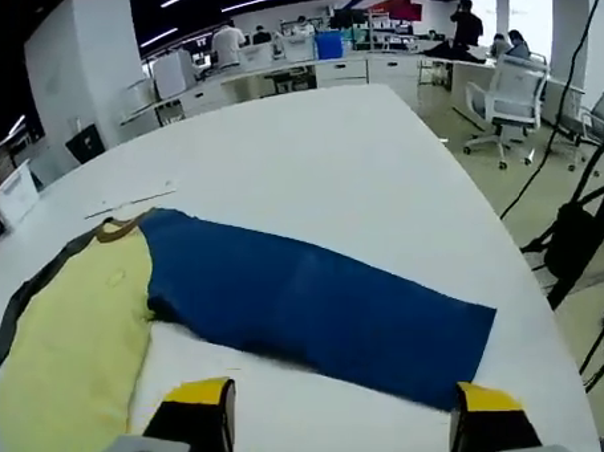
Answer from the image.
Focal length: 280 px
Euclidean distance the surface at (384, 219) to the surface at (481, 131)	2677 mm
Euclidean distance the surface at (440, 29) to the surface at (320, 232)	5515 mm
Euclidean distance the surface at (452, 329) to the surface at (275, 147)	430 mm
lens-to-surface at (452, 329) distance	170 mm
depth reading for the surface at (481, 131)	2203 mm
